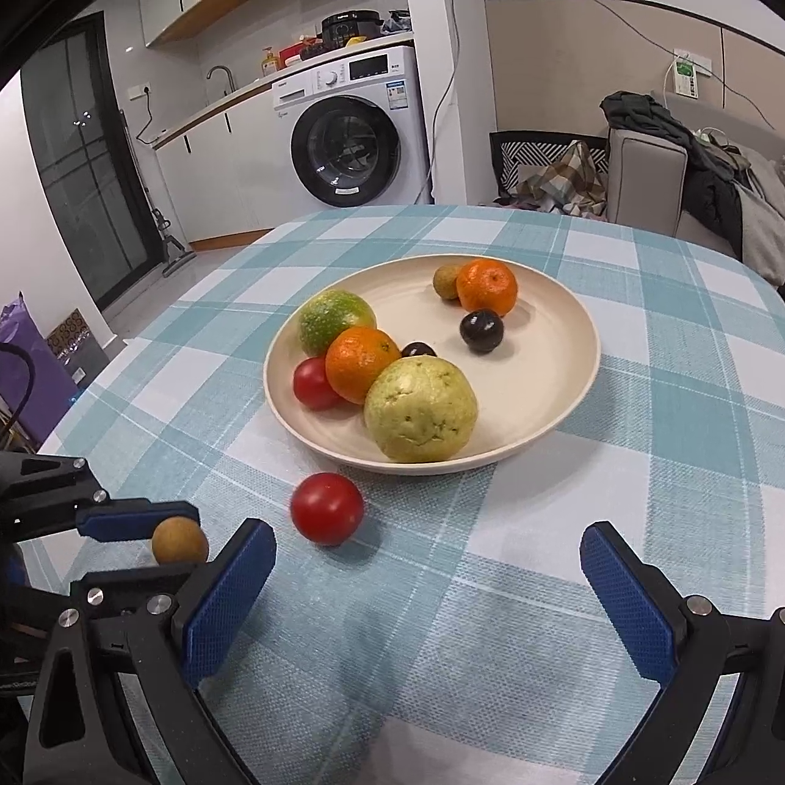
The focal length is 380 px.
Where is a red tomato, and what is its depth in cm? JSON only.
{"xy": [326, 502], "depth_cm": 14.3}
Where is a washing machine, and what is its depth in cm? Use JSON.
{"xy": [377, 158], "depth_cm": 110.8}
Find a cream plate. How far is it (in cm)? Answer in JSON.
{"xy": [539, 373], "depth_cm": 20.9}
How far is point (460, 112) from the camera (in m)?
0.946
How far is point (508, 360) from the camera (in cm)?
21.9
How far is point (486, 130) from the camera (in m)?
1.202
